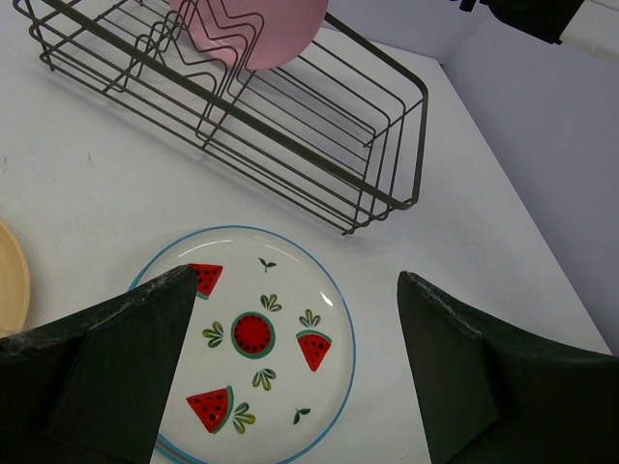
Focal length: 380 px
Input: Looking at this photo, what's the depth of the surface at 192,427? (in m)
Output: Roughly 0.283 m from the viewpoint.
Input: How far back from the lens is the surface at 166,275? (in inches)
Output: Around 5.2 in.
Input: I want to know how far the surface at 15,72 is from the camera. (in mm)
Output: The camera is 360 mm from the surface at 15,72.
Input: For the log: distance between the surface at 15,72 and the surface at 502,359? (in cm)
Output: Somewhere around 46.6 cm.
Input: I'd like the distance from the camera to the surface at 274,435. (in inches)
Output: About 12.2 in.
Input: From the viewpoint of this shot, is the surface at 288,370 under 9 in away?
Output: no
